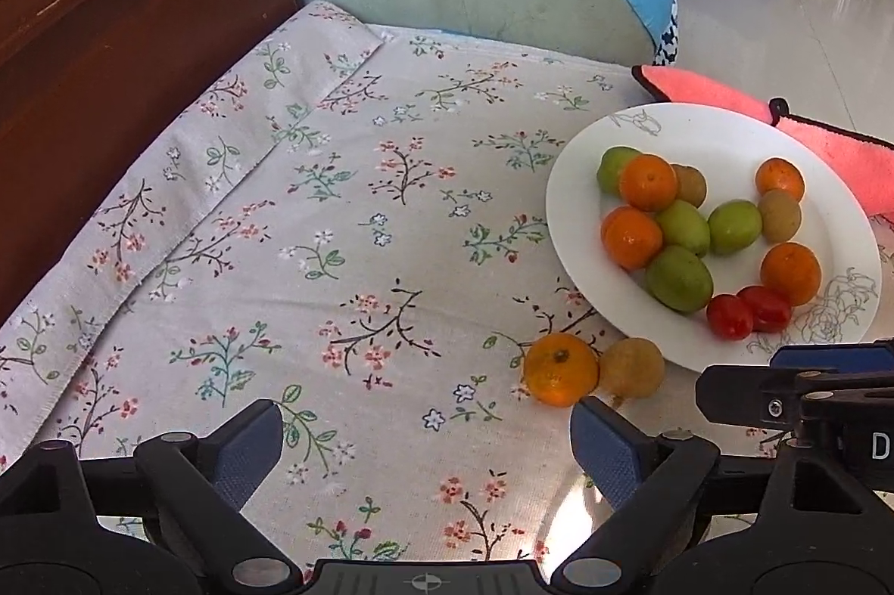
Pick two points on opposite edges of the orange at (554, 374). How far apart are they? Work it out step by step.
True size ≈ 3.1 cm
Endpoints: (533, 396), (586, 343)
Apparent size = √((586 - 533)² + (396 - 343)²) = 75 px
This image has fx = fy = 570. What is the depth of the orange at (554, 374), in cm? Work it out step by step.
Depth = focal length · true size / apparent size = 570 · 3.1 / 75 = 23.6 cm
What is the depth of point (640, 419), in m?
0.23
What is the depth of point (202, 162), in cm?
32.9
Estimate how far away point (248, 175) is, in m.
0.35
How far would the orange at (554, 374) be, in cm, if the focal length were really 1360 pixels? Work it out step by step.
Depth = focal length · true size / apparent size = 1360 · 3.1 / 75 = 56.2 cm
